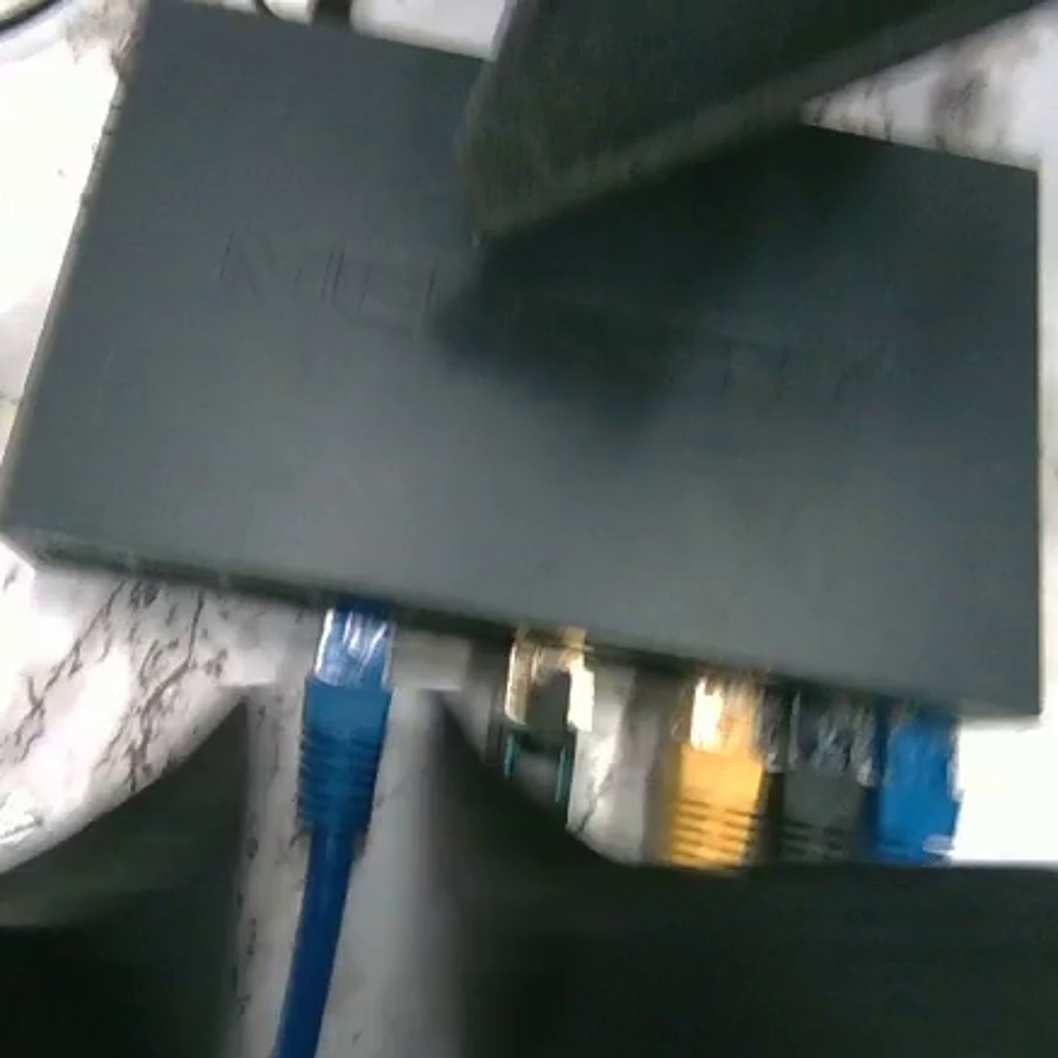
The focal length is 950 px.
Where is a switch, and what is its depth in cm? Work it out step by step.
Pixel: (334, 363)
Opposite edges: (63, 271), (1035, 436)
Size in the image = sqrt((1035 - 63)^2 + (436 - 271)^2) = 986 px
Actual size ≈ 15.7 cm
Distance from the camera = focal length * actual size / size in the image = 950 * 15.7 / 986 = 15.1 cm
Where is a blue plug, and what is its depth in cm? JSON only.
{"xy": [351, 665], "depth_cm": 14.5}
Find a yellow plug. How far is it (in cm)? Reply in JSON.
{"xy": [721, 810], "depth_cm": 13.8}
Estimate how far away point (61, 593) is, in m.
0.159
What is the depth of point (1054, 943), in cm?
3.3
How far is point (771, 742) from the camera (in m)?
0.143
